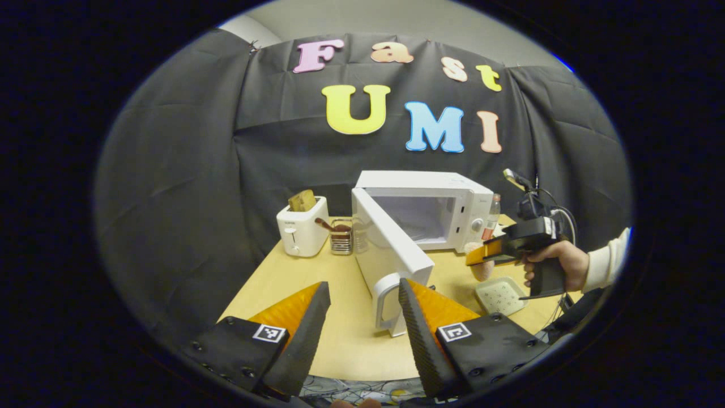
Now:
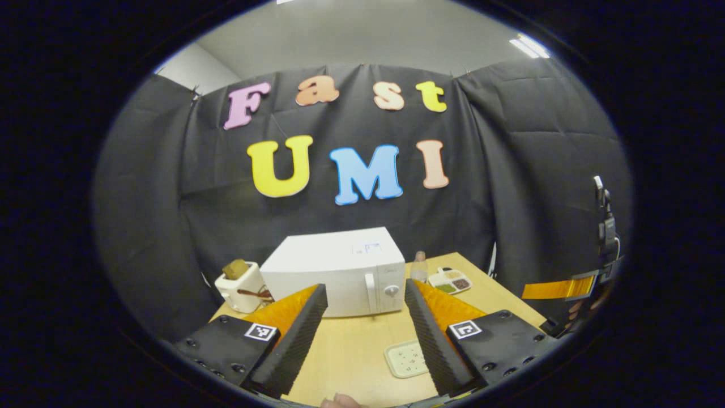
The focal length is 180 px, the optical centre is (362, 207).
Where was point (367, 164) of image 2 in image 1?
[437, 119]
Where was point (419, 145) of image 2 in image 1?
[479, 113]
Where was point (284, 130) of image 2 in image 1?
[361, 78]
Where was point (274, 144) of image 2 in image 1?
[351, 87]
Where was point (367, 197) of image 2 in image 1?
[434, 147]
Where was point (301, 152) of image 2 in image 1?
[379, 97]
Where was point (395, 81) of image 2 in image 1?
[459, 59]
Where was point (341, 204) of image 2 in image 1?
[411, 149]
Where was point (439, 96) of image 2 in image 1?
[495, 79]
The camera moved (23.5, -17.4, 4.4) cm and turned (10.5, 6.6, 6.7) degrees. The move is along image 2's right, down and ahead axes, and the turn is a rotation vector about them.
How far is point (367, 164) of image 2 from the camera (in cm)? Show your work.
Same point in image 1: (437, 119)
Lens distortion: too large to triangulate
Depth by eye ≈ 95.6 cm
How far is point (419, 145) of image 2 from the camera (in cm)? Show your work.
Same point in image 1: (479, 113)
Lens distortion: too large to triangulate
Depth by eye ≈ 97.2 cm
